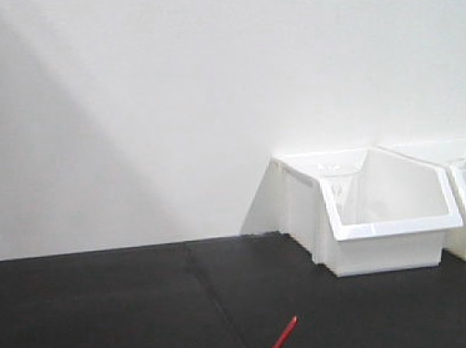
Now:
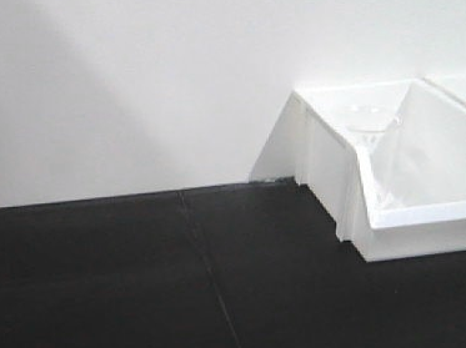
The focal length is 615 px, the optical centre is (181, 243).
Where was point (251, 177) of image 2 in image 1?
[242, 231]
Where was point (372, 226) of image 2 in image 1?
[337, 238]
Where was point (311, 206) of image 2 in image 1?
[292, 247]
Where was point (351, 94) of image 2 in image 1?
[320, 159]
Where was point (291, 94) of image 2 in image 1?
[271, 160]
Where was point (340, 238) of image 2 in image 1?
[315, 262]
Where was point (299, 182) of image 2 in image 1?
[282, 232]
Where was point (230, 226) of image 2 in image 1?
[225, 260]
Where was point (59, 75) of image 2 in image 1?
[84, 145]
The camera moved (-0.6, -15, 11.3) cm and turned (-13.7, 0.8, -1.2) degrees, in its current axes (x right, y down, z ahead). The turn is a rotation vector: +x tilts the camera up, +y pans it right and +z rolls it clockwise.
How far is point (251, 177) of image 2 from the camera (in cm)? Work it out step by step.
In image 1: (242, 231)
Lens distortion: small
Without the rotation = (242, 231) rotated by (13.7, -0.8, 1.2) degrees = (237, 82)
Disparity in y = 82 - 177 = -95 px
Pixels from centre = 82 - 243 = -161 px
Depth = (focal length × move down - pixels from centre × move ahead) / disparity = (615 × (-15) - (-161) × 11.3) / (-95) = (-9225 - (-1819.3)) / (-95) = -7405.7 / (-95) = 78.0 cm
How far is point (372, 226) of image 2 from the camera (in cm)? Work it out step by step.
In image 1: (337, 238)
Lens distortion: small
Without the rotation = (337, 238) rotated by (13.7, -0.8, 1.2) degrees = (334, 91)
Disparity in y = 91 - 226 = -135 px
Pixels from centre = 91 - 243 = -152 px
Depth = (focal length × move down - pixels from centre × move ahead) / disparity = (615 × (-15) - (-152) × 11.3) / (-135) = (-9225 - (-1717.6)) / (-135) = -7507.4 / (-135) = 55.6 cm
